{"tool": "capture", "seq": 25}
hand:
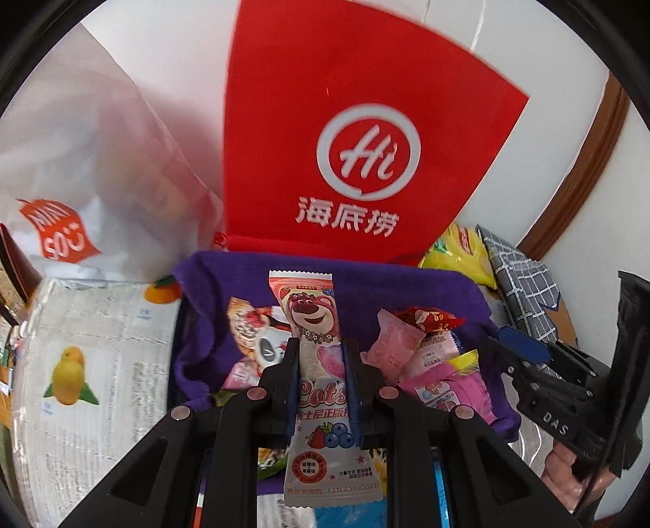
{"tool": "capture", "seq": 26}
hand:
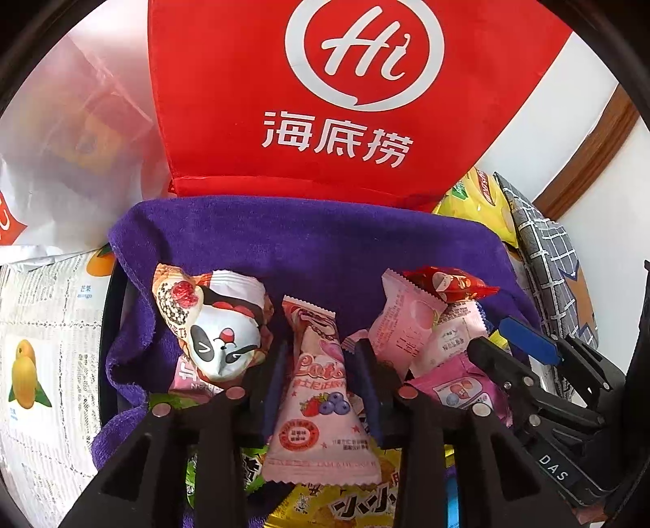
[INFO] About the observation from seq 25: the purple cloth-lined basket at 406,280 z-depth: 28.5cm.
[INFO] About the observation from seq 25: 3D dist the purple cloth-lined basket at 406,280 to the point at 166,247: 26.3cm.
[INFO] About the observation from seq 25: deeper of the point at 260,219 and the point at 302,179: The point at 260,219.
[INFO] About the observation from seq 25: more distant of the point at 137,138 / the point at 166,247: The point at 166,247.
